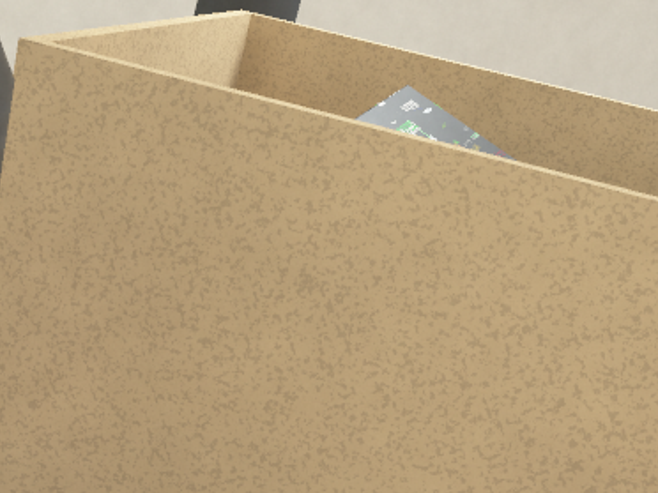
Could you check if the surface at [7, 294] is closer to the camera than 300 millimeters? No.
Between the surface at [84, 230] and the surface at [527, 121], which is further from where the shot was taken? surface at [527, 121]
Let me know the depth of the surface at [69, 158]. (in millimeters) 409
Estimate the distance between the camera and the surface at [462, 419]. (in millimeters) 403
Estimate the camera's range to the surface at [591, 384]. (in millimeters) 391
